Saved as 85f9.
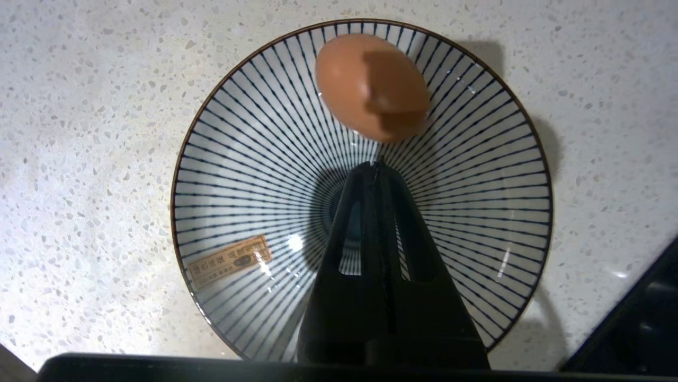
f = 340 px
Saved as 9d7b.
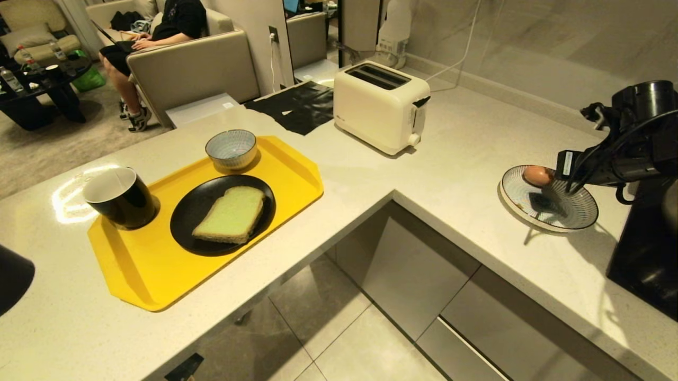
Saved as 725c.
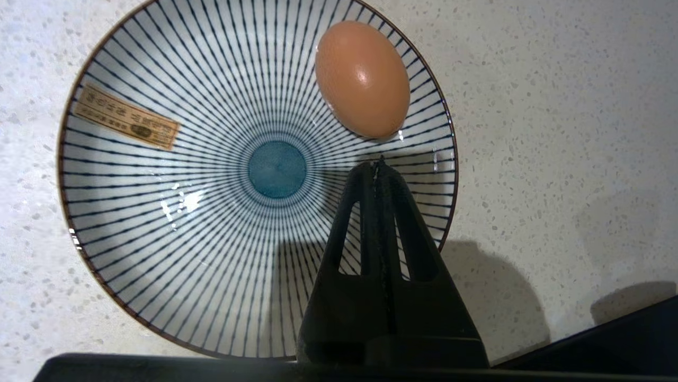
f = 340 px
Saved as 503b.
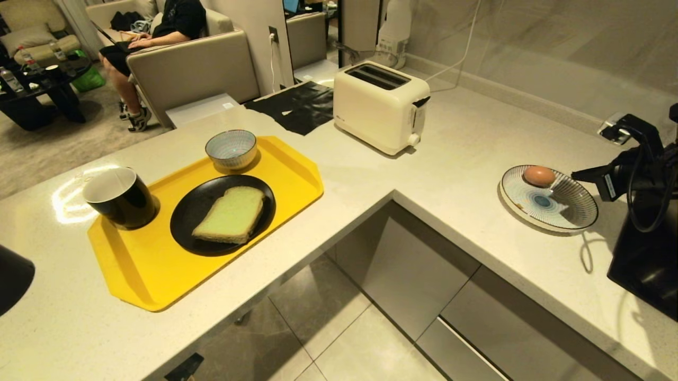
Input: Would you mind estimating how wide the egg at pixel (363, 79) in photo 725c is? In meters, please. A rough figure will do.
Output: 0.04
